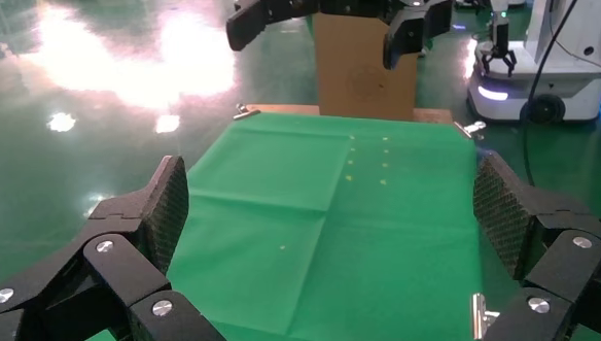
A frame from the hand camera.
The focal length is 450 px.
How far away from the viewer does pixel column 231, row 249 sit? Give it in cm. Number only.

78

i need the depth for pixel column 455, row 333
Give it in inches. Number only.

25

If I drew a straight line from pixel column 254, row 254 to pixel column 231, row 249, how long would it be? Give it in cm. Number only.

4

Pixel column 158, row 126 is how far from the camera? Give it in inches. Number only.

107

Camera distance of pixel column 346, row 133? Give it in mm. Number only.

1088

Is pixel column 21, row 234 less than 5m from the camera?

yes

